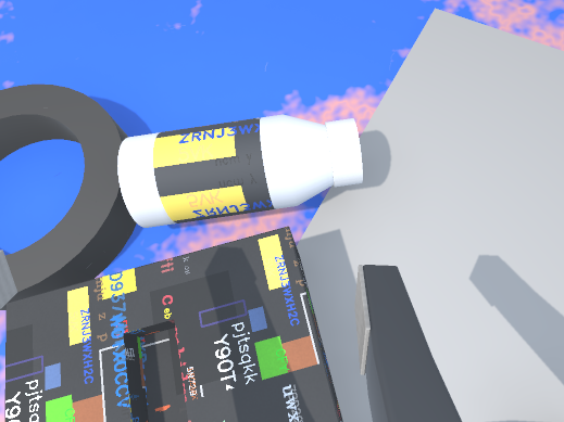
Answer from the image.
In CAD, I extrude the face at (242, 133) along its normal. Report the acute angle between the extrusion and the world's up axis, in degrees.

approximately 13°

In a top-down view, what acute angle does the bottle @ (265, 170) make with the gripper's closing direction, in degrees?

approximately 10°

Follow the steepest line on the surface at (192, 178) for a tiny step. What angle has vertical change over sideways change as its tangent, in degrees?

approximately 33°

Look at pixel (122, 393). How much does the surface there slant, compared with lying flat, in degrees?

approximately 1°

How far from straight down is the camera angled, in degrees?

approximately 24°

